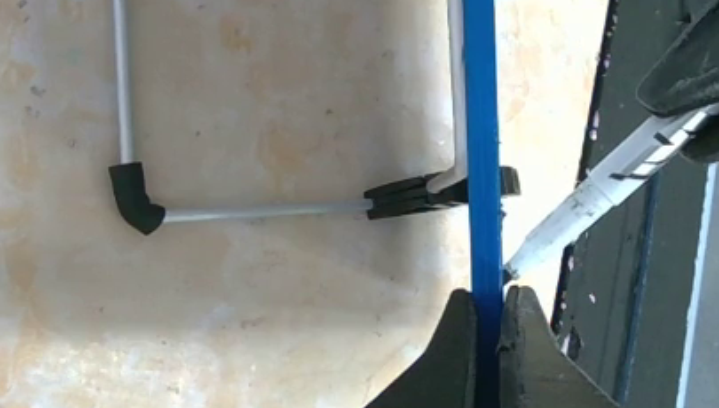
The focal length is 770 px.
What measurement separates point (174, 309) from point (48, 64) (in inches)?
3.67

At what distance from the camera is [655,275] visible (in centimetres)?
45.0

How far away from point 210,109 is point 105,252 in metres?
0.065

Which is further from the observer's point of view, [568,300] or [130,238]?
[568,300]

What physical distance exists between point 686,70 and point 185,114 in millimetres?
196

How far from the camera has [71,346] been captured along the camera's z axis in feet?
0.896

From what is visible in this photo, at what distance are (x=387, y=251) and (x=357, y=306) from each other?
1.12 inches

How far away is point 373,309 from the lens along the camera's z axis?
13.34 inches

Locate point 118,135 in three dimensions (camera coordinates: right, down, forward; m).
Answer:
(-0.082, -0.024, 0.285)

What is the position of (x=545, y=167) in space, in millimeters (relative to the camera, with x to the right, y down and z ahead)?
(101, -20, 407)

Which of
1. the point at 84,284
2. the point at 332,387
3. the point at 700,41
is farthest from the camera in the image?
the point at 332,387

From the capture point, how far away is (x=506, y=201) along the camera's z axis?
38.9cm

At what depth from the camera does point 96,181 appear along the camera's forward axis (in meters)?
0.280

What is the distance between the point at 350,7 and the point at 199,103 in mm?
83

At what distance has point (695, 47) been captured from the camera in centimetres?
15.6

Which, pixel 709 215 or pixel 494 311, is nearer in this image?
pixel 494 311

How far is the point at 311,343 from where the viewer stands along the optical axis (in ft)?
1.056

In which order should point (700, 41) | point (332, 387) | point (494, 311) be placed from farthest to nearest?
point (332, 387), point (700, 41), point (494, 311)

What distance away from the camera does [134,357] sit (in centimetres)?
28.4

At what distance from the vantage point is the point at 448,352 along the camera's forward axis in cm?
10.7

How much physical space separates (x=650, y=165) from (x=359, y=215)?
185 mm

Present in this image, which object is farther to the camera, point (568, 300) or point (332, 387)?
point (568, 300)

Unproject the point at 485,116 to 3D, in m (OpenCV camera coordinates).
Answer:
(0.023, -0.016, 0.136)
